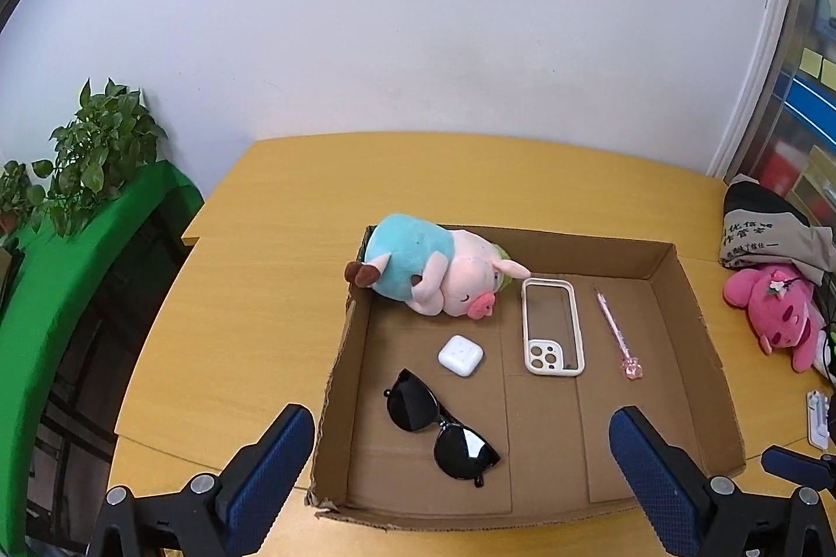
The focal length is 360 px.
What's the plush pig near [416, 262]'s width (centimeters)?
10.6 centimetres

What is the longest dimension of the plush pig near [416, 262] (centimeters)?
15.7 centimetres

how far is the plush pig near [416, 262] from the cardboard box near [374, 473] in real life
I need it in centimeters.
22.7 centimetres

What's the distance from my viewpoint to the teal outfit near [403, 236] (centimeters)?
37.9 centimetres

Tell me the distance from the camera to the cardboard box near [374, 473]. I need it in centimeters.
33.1 centimetres

